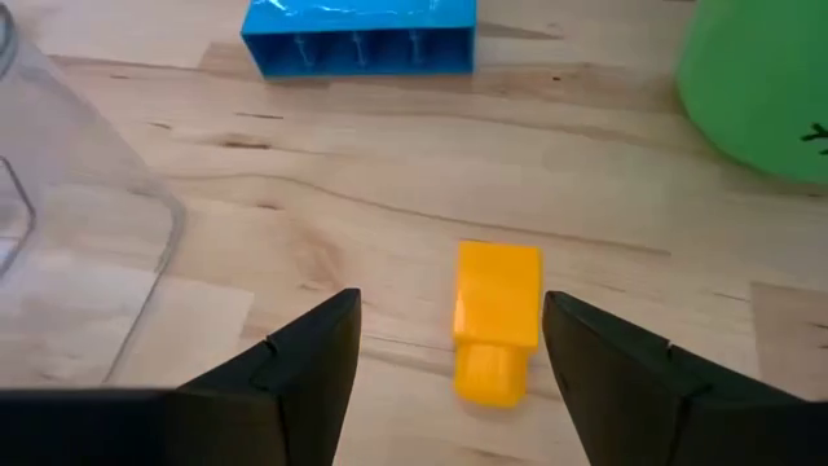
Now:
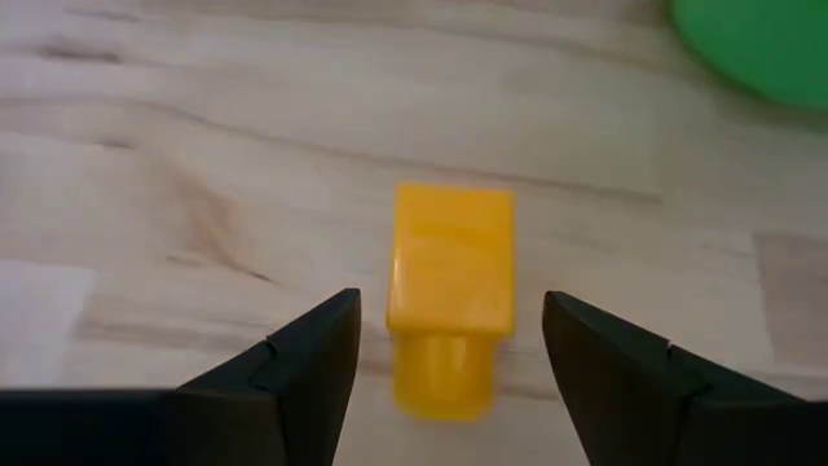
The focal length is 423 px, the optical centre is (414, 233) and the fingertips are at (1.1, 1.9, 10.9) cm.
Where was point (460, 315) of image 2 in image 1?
[501, 332]
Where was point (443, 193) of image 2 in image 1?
[493, 246]
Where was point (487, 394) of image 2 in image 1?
[523, 389]
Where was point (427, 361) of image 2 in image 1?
[480, 363]
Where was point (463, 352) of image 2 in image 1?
[505, 359]
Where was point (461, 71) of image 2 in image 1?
[513, 154]
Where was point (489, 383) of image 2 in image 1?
[524, 382]
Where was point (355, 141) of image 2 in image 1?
[432, 205]
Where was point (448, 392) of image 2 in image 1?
[494, 386]
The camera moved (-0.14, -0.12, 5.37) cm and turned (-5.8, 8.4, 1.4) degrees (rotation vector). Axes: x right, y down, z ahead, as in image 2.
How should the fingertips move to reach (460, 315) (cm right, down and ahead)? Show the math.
Match in image 1: (501, 332)
Lens distortion: small
Without the rotation = (501, 332) rotated by (5.8, -8.4, -1.4) degrees = (439, 285)
Disparity in y = 285 - 315 = -30 px
Pixels from centre = 285 - 233 = 52 px
Depth = (focal length * move down - pixels from centre * move ahead) / disparity = (423 * (-0.12) - 52 * 5.37) / (-30) = (-50.76 - 279.24) / (-30) = -330 / (-30) = 11.0 cm
Right of the camera = (x - centre x) * depth / focal length = (460 - 414) * 11.0 / 423 = 1.2 cm
Down from the camera = (y - centre y) * depth / focal length = (315 - 233) * 11.0 / 423 = 2.1 cm
Offset = (right, down, depth) - fingertips = (1.2, 2.1, 11.0) - (1.1, 1.9, 10.9) = (0.1, 0.2, 0.1) cm
Is that point where the fingertips would close? yes
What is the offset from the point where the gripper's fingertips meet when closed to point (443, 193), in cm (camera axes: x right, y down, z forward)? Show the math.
Match in image 1: (493, 246)
Lens distortion: small
Without the rotation = (493, 246) rotated by (5.8, -8.4, -1.4) degrees = (430, 202)
Disparity in x = 430 - 443 = -13 px
Pixels from centre = 430 - 414 = 16 px
Depth = (focal length * move right - pixels from centre * move ahead) / disparity = (423 * (-0.14) - 16 * 5.37) / (-13) = (-59.22 - 85.92) / (-13) = -145.14 / (-13) = 11.2 cm
Right of the camera = (x - centre x) * depth / focal length = (443 - 414) * 11.2 / 423 = 0.8 cm
Down from the camera = (y - centre y) * depth / focal length = (193 - 233) * 11.2 / 423 = -1.1 cm
Offset = (right, down, depth) - fingertips = (0.8, -1.1, 11.2) - (1.1, 1.9, 10.9) = (-0.3, -3.0, 0.3) cm
Is that point where the fingertips would close? no
